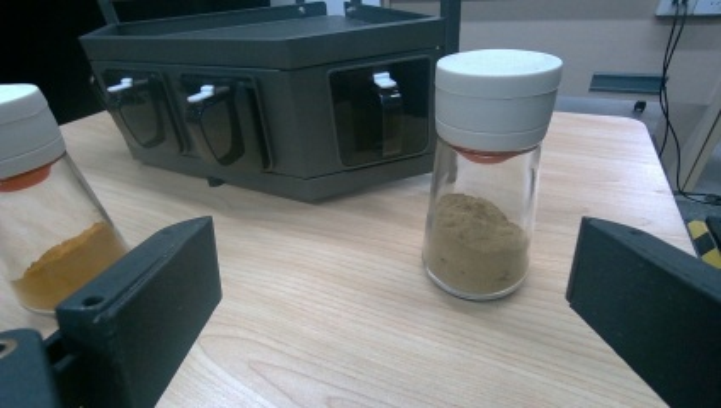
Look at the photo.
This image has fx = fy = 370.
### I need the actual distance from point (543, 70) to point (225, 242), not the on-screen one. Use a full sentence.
In the real scene, point (543, 70) and point (225, 242) are separated by 11.3 inches, point to point.

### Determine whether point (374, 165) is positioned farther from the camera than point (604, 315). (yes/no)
Yes

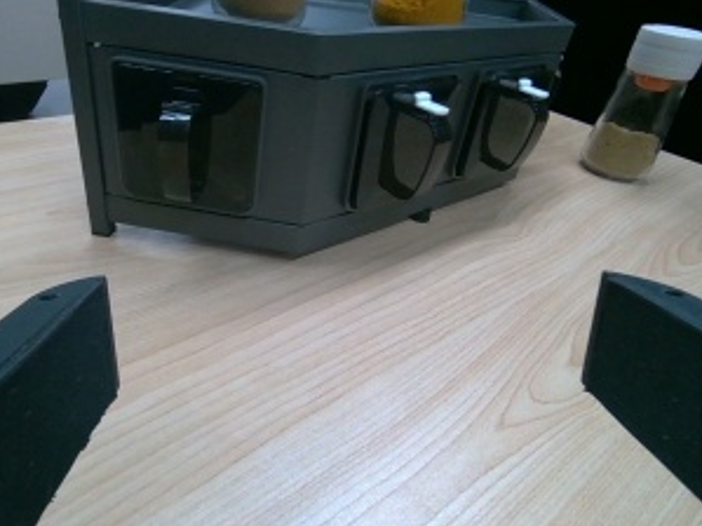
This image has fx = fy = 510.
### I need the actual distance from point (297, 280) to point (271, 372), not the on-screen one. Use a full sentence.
In the real scene, point (297, 280) and point (271, 372) are separated by 3.6 inches, point to point.

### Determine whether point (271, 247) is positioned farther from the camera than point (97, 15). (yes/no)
Yes

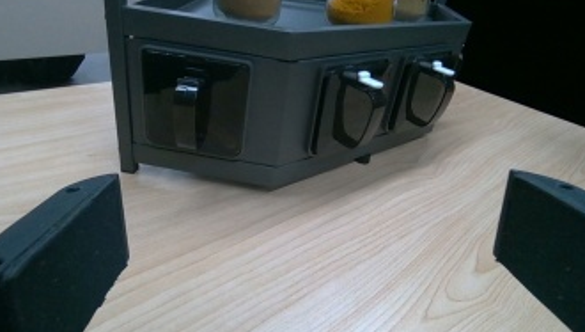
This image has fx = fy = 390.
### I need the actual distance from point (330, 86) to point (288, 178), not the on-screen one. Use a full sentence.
In the real scene, point (330, 86) and point (288, 178) are separated by 4.0 inches, point to point.

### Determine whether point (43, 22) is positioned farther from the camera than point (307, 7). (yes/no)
Yes

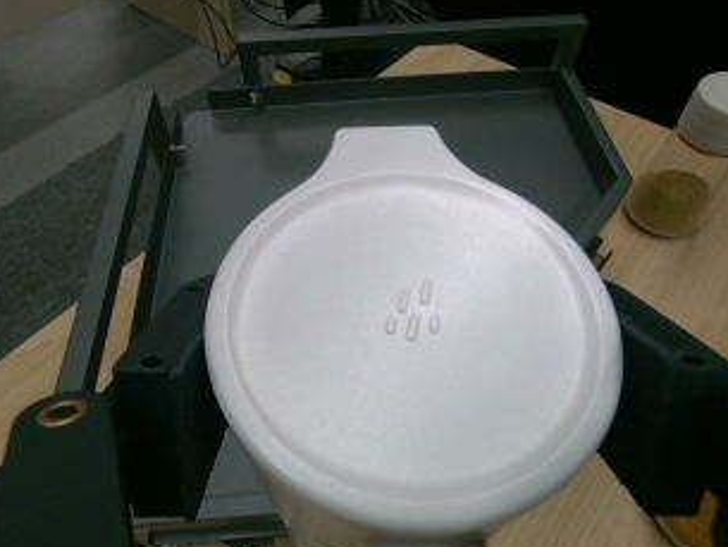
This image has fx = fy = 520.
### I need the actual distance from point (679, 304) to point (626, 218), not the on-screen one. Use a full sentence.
In the real scene, point (679, 304) and point (626, 218) are separated by 4.6 inches, point to point.

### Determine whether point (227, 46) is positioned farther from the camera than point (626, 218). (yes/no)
Yes

